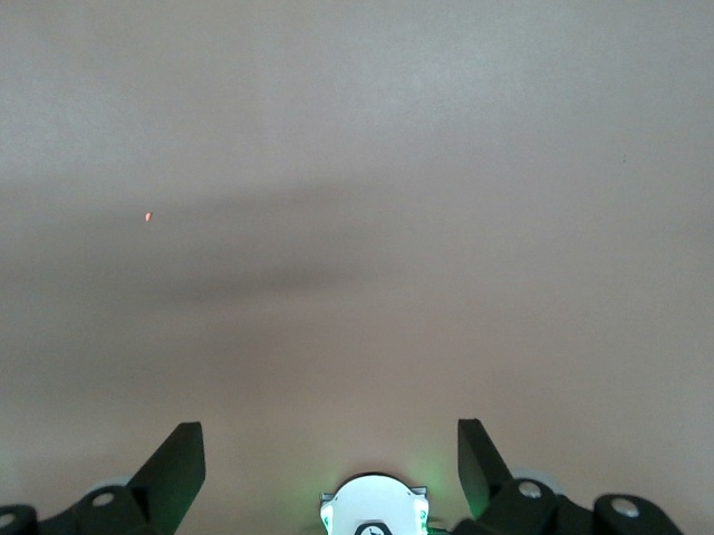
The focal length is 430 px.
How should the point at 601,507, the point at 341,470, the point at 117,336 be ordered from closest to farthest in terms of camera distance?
1. the point at 601,507
2. the point at 117,336
3. the point at 341,470

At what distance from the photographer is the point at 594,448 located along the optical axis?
71.5 centimetres

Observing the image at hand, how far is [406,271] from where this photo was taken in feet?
2.034

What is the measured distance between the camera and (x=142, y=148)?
0.570m

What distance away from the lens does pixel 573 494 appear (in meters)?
0.747

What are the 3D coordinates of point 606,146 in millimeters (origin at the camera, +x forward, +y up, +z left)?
(561, 161, -323)

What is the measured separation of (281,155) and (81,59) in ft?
0.892

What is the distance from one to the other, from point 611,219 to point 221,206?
538 mm

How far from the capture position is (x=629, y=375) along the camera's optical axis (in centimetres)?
66.9

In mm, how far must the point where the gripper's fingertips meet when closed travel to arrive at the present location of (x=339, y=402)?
552

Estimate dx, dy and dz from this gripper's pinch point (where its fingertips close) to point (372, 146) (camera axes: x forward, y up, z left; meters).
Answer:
(0.402, 0.221, -0.027)

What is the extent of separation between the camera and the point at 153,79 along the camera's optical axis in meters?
0.542

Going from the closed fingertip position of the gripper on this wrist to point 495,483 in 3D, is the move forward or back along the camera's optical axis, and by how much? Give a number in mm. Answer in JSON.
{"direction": "back", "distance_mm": 51}

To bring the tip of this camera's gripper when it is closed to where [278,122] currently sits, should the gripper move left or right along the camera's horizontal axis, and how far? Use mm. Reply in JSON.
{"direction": "left", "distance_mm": 95}

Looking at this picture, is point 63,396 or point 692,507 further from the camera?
point 692,507

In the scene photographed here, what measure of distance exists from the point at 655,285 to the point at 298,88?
0.572m

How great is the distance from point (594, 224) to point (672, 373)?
288mm

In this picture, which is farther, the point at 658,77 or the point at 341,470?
the point at 341,470

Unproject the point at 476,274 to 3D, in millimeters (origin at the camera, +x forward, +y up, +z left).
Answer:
(620, -8, -168)

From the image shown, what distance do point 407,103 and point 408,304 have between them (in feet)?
0.915

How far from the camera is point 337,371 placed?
67.5cm

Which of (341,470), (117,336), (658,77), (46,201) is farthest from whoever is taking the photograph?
(341,470)

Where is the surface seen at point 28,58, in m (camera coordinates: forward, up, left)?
(0.536, 0.264, 0.414)

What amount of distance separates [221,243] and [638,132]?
0.578m

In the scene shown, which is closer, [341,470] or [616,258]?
[616,258]

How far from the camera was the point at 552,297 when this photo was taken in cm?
62.9

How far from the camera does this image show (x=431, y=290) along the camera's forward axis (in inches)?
24.76
